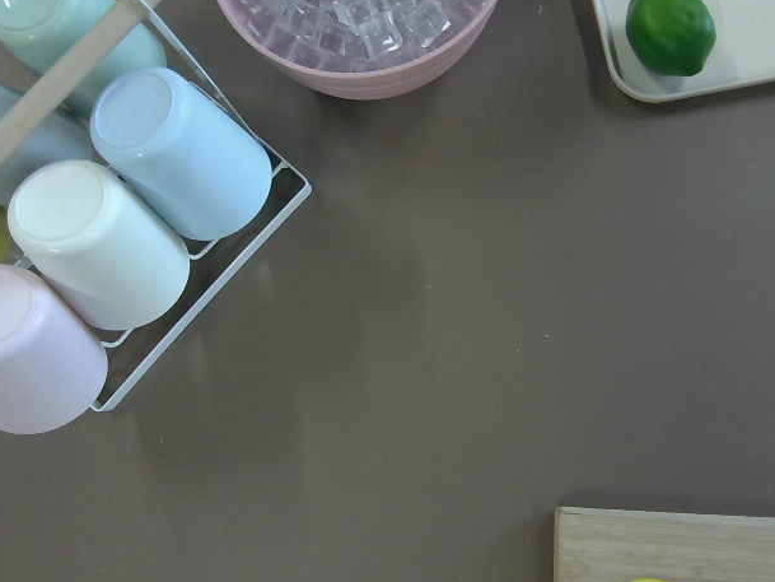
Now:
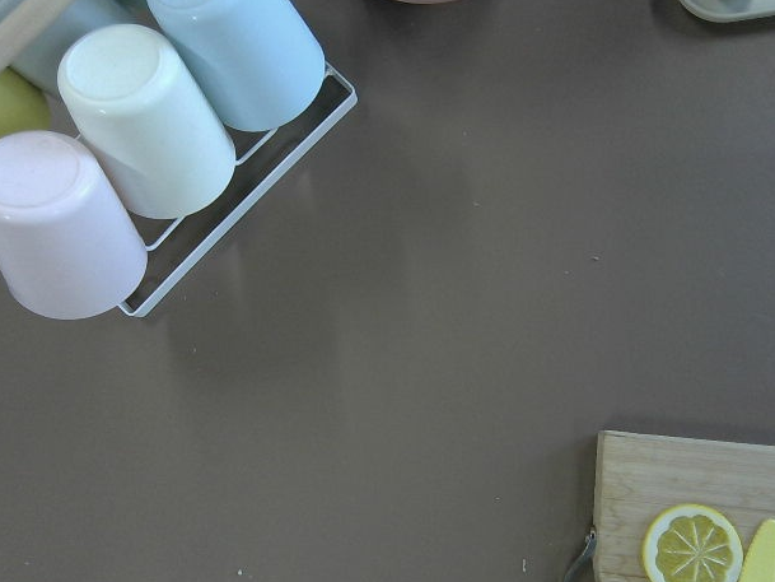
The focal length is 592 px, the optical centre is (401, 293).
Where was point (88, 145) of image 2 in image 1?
[42, 276]
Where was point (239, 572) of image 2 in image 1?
out of view
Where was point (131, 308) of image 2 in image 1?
[100, 403]
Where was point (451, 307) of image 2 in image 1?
[409, 389]
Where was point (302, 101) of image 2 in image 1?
[250, 211]
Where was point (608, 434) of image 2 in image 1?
[564, 512]
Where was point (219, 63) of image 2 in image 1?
[165, 190]
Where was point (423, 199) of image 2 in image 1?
[378, 284]
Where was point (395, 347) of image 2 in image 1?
[356, 431]
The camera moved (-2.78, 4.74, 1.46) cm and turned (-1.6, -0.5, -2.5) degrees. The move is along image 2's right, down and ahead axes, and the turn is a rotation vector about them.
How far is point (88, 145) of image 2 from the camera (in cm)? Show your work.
In image 1: (42, 276)
Lens distortion: small
Corrected for the turn = (42, 276) rotated by (1.6, 0.5, 2.5) degrees = (50, 244)
Disparity in y = 244 − 145 = 99 px
Pixels from centre = 244 − 293 = -49 px
Depth = (focal length × move down − pixels from centre × move ahead) ÷ disparity = (592 × 4.74 − (-49) × 1.46) ÷ 99 = (2806.08 − (-71.54)) ÷ 99 = 2877.62 ÷ 99 = 29.1 cm
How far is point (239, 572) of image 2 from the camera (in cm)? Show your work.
In image 1: out of view, so can't triangulate
Estimated depth ≈ 39.2 cm
